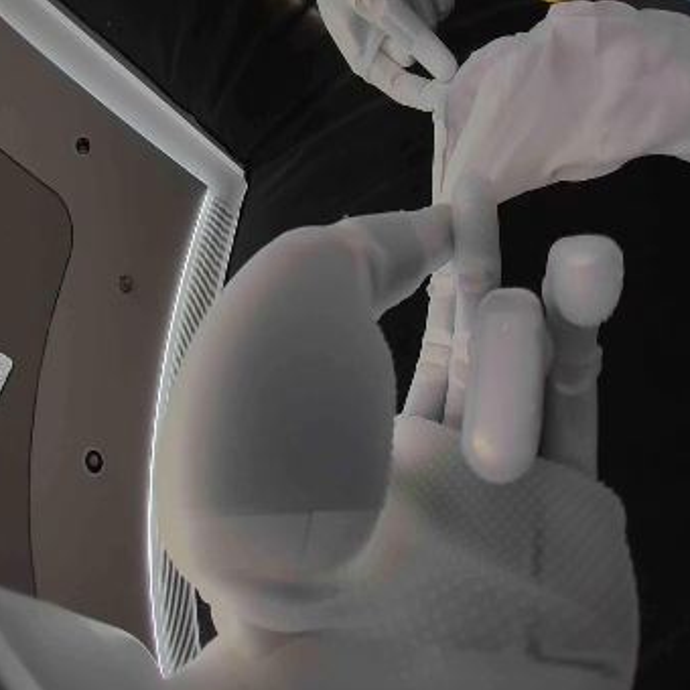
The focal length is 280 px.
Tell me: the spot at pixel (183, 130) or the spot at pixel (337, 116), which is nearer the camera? spot at pixel (337, 116)
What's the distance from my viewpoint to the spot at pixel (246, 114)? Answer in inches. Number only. 46.3
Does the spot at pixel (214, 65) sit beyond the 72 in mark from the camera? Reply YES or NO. NO.
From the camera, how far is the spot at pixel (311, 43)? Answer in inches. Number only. 34.5
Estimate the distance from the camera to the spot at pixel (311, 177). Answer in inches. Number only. 40.5
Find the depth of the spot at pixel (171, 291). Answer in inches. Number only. 45.0
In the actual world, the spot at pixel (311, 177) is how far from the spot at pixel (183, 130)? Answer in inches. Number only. 32.6
